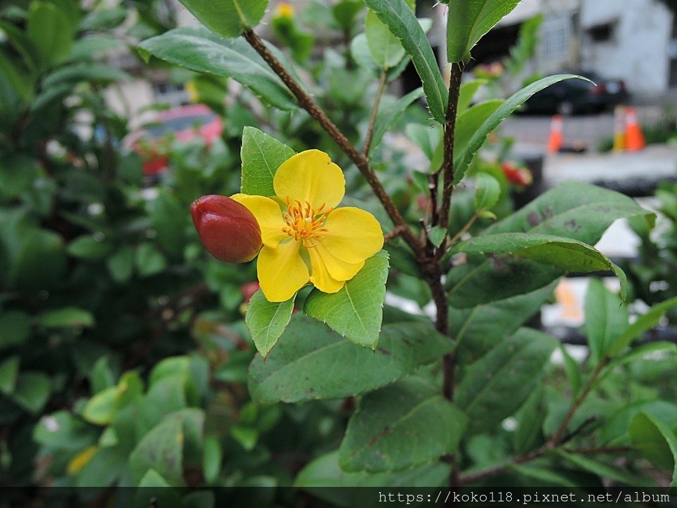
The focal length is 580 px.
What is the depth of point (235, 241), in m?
0.129
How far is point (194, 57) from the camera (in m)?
0.157
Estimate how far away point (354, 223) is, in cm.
13.6
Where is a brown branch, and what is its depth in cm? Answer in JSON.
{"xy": [338, 139], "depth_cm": 15.0}
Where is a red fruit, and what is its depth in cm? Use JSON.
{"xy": [226, 228], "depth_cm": 12.7}
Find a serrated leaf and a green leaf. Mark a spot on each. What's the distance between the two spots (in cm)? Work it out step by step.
Serrated leaf: pixel (539, 218), depth: about 17.0 cm
Green leaf: pixel (340, 361), depth: about 15.7 cm
Offset in the image plane: about 7.1 cm
Depth offset = 17.0 - 15.7 = 1.3 cm
Total distance = sqrt(offset in the image plane^2 + depth offset^2) = sqrt(7.1^2 + 1.3^2) = 7.2 cm
